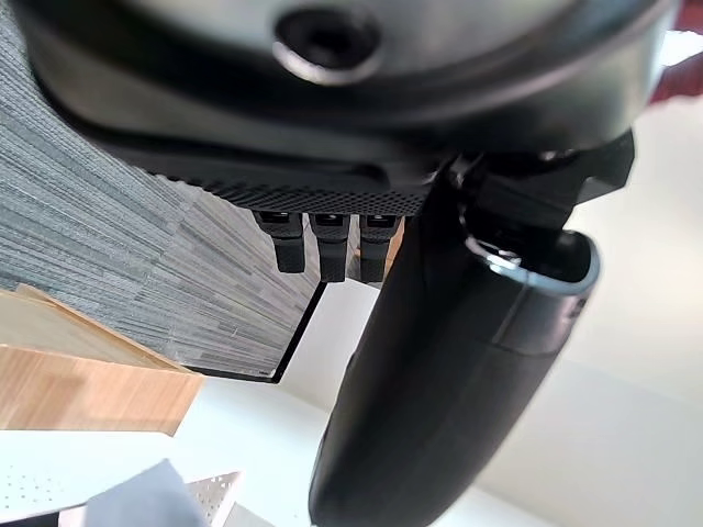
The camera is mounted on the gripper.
Q1. Can you tell how far the spot at column 238, row 471 is from the camera (millimetres)? Just the number.
A1. 462

Q2. Let me know the depth of the spot at column 254, row 102. Use millimetres. Just the number.
A2. 47

Q3. Where along the depth axis is the spot at column 279, row 327, counting from the camera (millimetres)? Just the number.
A3. 1509

Q4. How far into the scene is the spot at column 533, row 213, counting from the camera (millimetres)? Just the number.
A4. 62

Q5. how far between the spot at column 533, row 213 and the spot at column 311, row 168
Use millimetres. Just the number.
A5. 42

Q6. If you stretched a string from the spot at column 152, row 396 straight to the spot at column 238, row 471, how long would it be (millimetres)? Just the number.
A6. 155

Q7. Give me the range from the camera to the spot at column 311, row 168. Use millimetres. Just the number.
A7. 61

Q8. Judge whether the spot at column 389, row 294 lies more than 40 mm away from the camera. True or false?
A8. true

